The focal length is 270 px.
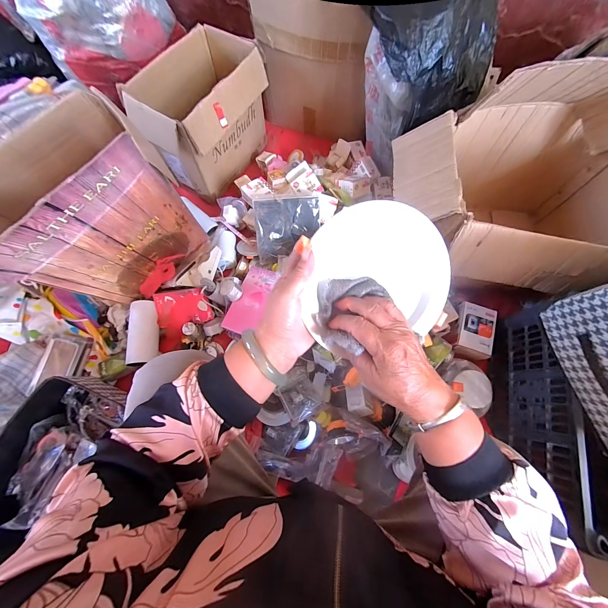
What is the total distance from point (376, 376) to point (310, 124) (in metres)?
1.09

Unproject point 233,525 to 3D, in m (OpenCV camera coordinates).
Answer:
(-0.064, 0.201, 0.245)

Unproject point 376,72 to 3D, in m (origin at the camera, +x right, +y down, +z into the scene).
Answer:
(0.177, -0.569, 0.664)

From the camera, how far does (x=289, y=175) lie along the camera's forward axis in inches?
34.60

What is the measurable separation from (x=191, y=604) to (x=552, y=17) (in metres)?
1.53

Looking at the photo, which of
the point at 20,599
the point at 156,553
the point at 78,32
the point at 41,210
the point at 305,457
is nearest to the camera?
the point at 20,599

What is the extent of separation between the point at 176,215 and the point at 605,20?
4.553ft

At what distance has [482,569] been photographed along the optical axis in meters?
0.24

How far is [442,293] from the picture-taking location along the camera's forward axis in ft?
1.10

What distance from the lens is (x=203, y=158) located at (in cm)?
79.3

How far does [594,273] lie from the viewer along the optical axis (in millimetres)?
578

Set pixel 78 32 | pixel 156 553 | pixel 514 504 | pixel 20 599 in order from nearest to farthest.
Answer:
pixel 20 599
pixel 156 553
pixel 514 504
pixel 78 32

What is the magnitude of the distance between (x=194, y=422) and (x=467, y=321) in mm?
786

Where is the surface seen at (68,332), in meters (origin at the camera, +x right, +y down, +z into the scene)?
(-0.688, 0.083, 0.790)

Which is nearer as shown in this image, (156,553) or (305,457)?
(156,553)

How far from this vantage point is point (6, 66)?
2.911 ft

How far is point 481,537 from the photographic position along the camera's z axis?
242 mm

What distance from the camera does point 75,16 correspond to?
0.75 meters

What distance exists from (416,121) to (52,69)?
1266mm

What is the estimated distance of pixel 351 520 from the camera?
0.25 metres

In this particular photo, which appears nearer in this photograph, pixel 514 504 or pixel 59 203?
pixel 514 504

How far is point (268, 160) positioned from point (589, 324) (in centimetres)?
97.2
